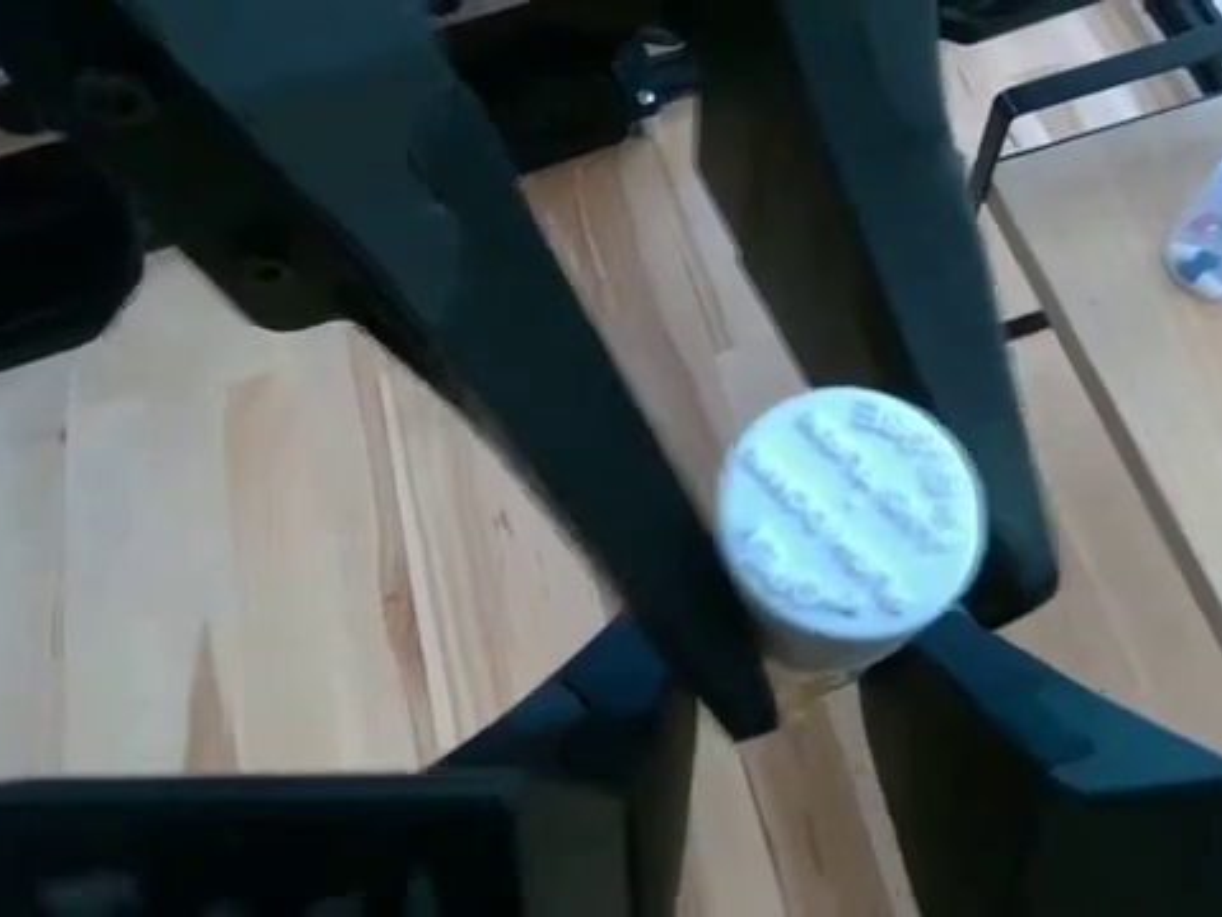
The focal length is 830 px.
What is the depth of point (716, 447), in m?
0.420
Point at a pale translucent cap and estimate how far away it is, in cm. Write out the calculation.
Location: (849, 495)
Edges: (792, 397), (909, 638)
Size in the image = sqrt((909 - 792)^2 + (638 - 397)^2) = 268 px
Actual size ≈ 2.1 cm
Depth = focal length * actual size / size in the image = 830 * 2.1 / 268 = 6.5 cm
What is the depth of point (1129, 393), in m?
0.256
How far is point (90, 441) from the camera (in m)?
0.447
